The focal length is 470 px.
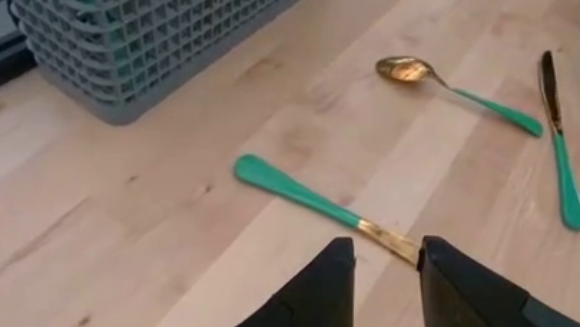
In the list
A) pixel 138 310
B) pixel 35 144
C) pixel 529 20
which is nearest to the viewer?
pixel 138 310

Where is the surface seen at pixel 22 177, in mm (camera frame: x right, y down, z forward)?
(-171, 9, 321)

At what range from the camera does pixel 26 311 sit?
26.8 centimetres

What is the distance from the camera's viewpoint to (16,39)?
1.195ft

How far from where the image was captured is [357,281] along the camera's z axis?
301 mm

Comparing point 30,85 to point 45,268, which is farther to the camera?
point 30,85

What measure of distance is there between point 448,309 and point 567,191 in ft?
1.169

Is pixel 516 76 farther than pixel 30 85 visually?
Yes

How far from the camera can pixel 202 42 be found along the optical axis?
372mm

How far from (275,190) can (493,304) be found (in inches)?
10.61

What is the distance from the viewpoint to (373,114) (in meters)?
0.395

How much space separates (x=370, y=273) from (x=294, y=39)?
0.232 meters

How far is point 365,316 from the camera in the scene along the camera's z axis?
0.289 m

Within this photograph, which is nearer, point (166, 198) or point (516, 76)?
point (166, 198)

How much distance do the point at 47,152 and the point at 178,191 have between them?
0.091m

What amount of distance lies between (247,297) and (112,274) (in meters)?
0.080

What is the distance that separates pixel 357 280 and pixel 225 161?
0.128 m

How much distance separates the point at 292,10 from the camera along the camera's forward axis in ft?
1.506

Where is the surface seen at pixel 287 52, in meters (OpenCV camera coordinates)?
(-0.001, -0.099, 0.424)

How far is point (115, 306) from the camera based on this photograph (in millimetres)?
276

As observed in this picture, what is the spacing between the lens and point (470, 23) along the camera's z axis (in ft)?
1.613

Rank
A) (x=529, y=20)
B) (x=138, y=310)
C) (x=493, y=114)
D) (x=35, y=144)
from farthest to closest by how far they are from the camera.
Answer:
(x=529, y=20)
(x=493, y=114)
(x=35, y=144)
(x=138, y=310)

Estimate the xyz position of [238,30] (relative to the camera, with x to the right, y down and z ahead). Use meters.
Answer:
(-0.042, -0.111, 0.405)
